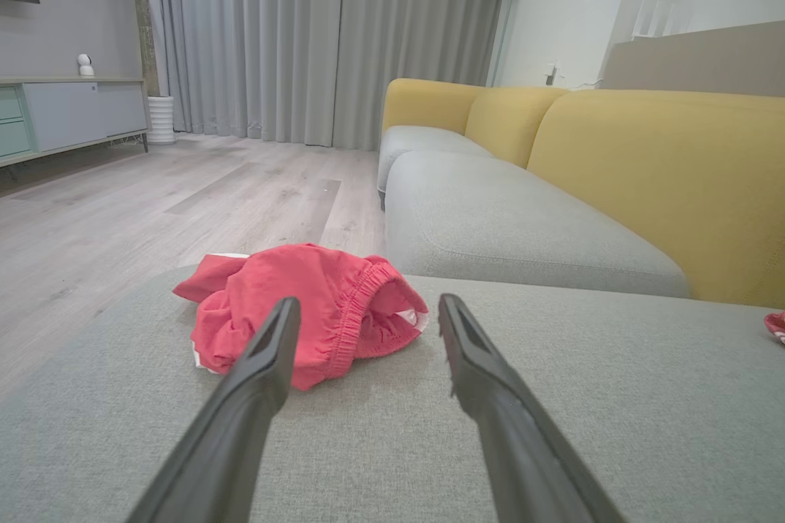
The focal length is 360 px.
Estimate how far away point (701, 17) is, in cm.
118.2
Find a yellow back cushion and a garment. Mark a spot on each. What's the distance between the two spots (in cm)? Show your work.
Yellow back cushion: pixel (699, 166), depth ≈ 73.6 cm
Garment: pixel (365, 312), depth ≈ 30.0 cm
Difference in the image plane ≈ 76.7 cm
Depth difference = 73.6 - 30.0 = 43.6 cm
Total distance = √(difference in the image plane² + depth difference²) = √(76.7² + 43.6²) = 88.2 cm
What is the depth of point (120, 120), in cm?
226.1
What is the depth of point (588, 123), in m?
1.174
